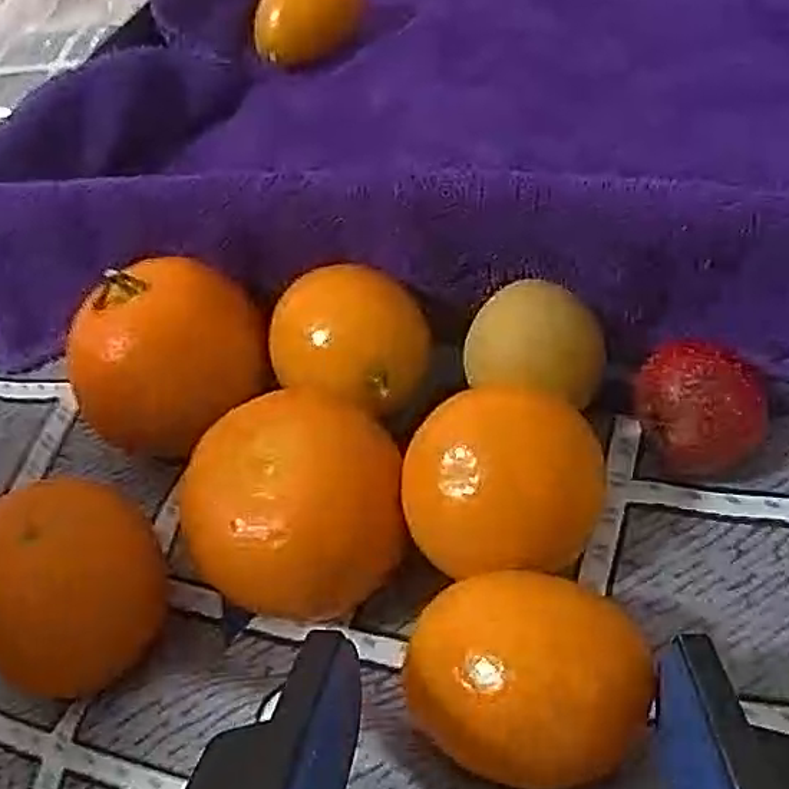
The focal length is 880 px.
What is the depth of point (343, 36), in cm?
26.0
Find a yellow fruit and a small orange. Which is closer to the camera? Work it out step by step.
Yellow fruit: at (530, 676), depth ~ 11.4 cm
Small orange: at (290, 488), depth ~ 13.6 cm
Compare the depths: 11.4 < 13.6
Closer: yellow fruit
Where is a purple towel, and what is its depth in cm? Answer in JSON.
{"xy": [649, 88], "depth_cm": 22.6}
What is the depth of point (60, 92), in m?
0.224
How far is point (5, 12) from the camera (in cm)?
32.4
